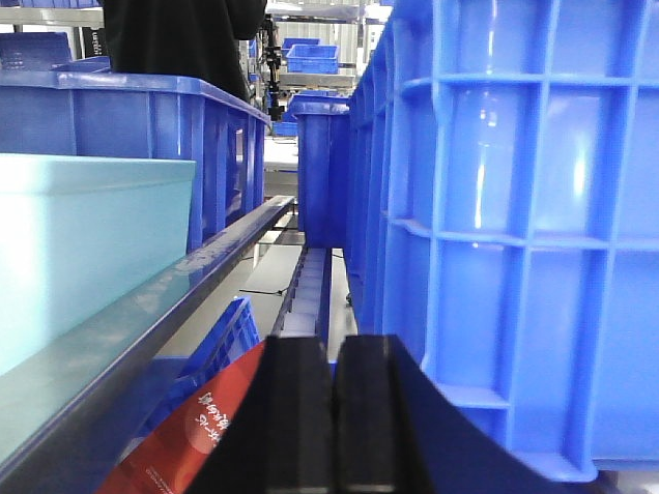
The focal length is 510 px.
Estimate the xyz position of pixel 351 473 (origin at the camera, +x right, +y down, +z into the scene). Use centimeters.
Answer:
(0.3, 3.1, 7.3)

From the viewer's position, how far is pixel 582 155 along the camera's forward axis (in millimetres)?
181

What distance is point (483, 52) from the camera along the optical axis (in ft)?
0.577

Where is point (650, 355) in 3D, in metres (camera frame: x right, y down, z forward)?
(0.121, 0.041, 0.197)

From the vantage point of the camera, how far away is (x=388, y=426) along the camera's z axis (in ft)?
0.270

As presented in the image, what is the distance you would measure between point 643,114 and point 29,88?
0.475 meters

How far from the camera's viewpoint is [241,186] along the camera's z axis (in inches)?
26.74

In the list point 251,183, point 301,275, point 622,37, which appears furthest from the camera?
point 251,183

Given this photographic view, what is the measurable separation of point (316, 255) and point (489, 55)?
47.9 centimetres

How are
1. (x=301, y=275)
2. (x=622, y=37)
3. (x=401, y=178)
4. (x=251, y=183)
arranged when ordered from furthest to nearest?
1. (x=251, y=183)
2. (x=301, y=275)
3. (x=401, y=178)
4. (x=622, y=37)

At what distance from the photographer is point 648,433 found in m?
0.203

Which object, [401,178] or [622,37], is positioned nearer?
[622,37]

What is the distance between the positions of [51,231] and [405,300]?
174 mm

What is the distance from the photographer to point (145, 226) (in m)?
0.380

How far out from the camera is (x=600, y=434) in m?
0.204

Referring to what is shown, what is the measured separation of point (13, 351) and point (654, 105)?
0.284 m

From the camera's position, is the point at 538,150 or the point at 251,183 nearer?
the point at 538,150

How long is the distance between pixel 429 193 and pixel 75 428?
0.553ft

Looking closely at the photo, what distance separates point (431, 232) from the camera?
0.187 metres

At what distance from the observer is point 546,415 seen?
20.0 cm

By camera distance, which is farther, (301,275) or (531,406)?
(301,275)

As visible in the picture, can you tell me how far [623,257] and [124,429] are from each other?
231 millimetres

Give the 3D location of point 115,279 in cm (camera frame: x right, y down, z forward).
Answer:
(-13.8, 2.1, 33.2)
